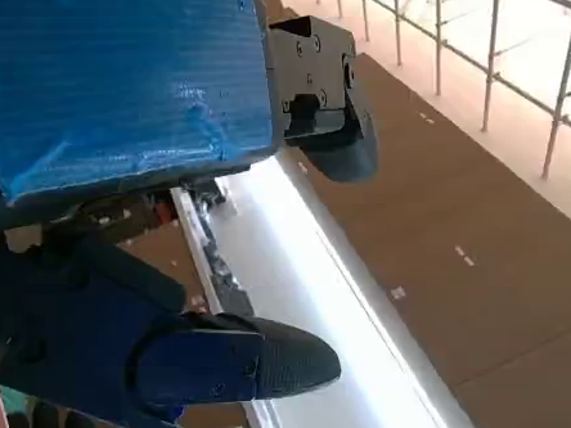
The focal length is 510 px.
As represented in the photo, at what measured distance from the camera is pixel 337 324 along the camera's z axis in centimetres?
241.1

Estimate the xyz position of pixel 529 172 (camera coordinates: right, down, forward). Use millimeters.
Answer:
(1378, -231, 2874)

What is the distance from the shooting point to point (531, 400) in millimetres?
1738

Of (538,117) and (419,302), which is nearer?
(419,302)

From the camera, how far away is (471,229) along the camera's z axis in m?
2.327

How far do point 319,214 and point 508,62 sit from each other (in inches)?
58.40

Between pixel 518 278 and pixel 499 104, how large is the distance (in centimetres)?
143.3

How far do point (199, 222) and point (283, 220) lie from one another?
0.489 meters

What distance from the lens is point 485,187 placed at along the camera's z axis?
8.138 ft

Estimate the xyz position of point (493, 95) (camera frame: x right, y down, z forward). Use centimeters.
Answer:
(128.3, -72.8, 316.8)

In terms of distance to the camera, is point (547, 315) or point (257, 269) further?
point (257, 269)

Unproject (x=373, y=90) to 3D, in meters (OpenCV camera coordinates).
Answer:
(0.563, -0.786, 3.287)

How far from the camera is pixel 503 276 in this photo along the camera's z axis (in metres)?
2.109

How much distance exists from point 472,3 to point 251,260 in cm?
206.9

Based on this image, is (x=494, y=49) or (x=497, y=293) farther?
(x=494, y=49)

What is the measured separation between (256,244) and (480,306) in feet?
4.247

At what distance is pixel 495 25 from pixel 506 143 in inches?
26.92

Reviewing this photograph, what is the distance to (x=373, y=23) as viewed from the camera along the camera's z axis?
13.150 feet

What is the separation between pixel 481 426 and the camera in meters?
1.731

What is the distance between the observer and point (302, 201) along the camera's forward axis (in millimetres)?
2851

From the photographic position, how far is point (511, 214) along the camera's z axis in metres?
2.326
